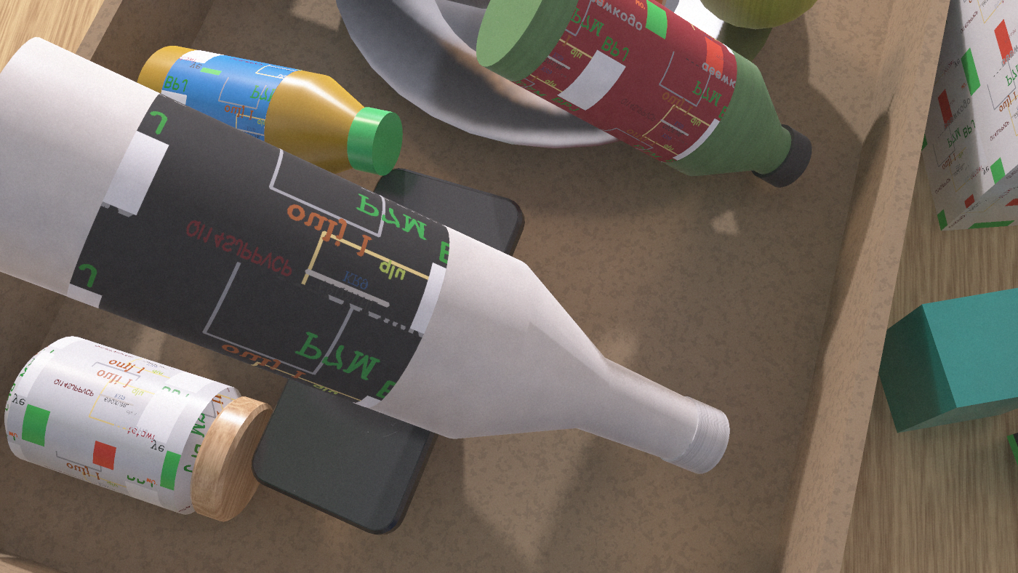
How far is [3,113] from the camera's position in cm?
26.3

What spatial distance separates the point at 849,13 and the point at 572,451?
303 millimetres

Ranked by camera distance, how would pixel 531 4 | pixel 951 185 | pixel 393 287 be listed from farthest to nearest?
pixel 951 185
pixel 531 4
pixel 393 287

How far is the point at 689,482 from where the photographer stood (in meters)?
0.44

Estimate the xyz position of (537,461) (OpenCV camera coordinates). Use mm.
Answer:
(14, 86, 442)

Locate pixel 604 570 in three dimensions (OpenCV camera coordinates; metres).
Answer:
(0.045, 0.135, 0.425)

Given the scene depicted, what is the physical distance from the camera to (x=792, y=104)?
0.50 metres

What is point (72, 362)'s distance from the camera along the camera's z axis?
1.326 ft

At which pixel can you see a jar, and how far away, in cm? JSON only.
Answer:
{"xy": [137, 427], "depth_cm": 38.9}

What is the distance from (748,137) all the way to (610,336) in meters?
0.12

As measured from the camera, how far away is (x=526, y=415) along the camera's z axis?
13.40 inches

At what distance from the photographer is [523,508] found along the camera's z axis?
435 millimetres

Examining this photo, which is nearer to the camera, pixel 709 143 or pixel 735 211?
pixel 709 143

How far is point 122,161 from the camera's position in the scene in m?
0.28

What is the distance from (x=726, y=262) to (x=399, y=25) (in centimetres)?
22.6

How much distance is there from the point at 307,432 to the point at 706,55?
0.25 meters

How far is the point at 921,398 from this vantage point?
16.36 inches

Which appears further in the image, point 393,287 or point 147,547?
point 147,547
